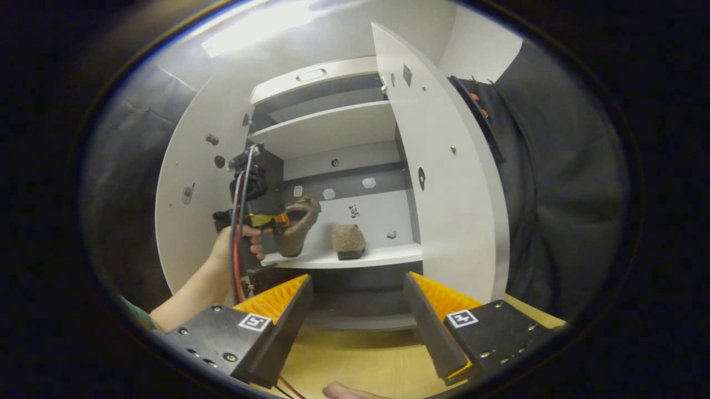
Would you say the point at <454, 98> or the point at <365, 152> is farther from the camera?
the point at <365, 152>
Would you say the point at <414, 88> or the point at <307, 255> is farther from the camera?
the point at <307, 255>
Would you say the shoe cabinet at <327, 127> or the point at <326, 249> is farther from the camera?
the point at <326, 249>
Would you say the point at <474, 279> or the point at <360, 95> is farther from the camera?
the point at <360, 95>
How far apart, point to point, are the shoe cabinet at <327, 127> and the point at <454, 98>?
approximately 20 inches
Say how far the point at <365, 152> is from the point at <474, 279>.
approximately 26 inches
